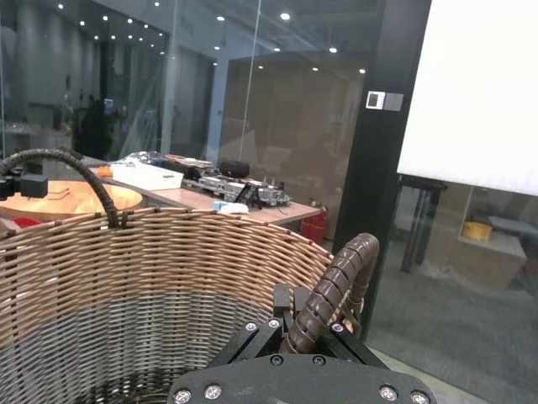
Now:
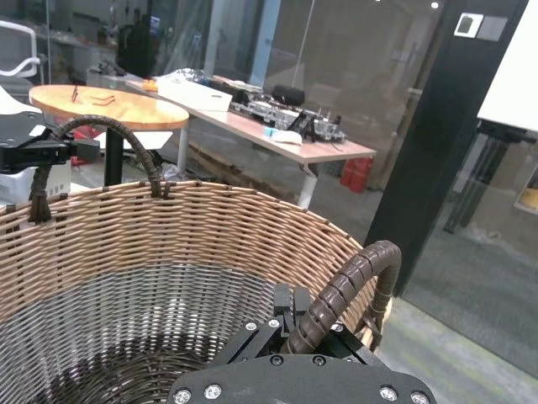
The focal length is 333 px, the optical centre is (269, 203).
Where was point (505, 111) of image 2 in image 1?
[418, 165]
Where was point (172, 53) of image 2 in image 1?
[128, 132]
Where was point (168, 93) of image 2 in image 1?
[122, 177]
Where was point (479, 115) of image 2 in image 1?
[398, 171]
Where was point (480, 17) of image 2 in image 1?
[383, 93]
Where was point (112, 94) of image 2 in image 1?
[67, 186]
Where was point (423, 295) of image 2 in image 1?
[384, 338]
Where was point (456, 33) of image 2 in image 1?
[367, 106]
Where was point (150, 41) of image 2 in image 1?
[105, 122]
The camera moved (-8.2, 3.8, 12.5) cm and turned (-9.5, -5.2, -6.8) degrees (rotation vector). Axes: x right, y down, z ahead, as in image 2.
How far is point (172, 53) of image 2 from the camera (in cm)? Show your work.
Match in image 1: (128, 132)
Lens distortion: small
Without the rotation = (128, 132) rotated by (9.5, 5.2, 6.8) degrees = (169, 60)
Shift in y = 60 - 53 = 7 px, too small to triangulate
Depth by eye ≈ 305.3 cm
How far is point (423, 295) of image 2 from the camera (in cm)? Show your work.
Match in image 1: (384, 338)
Lens distortion: small
Without the rotation = (384, 338) rotated by (9.5, 5.2, 6.8) degrees = (398, 294)
Shift in x = 398 - 423 = -25 px
Pixels from centre = 398 - 269 = 129 px
Depth = (focal length * move right - pixels from centre * move ahead) / shift = (333 * (-8.2) - 129 * 12.5) / (-25) = (-2730.6 - 1612.5) / (-25) = -4343.1 / (-25) = 173.7 cm
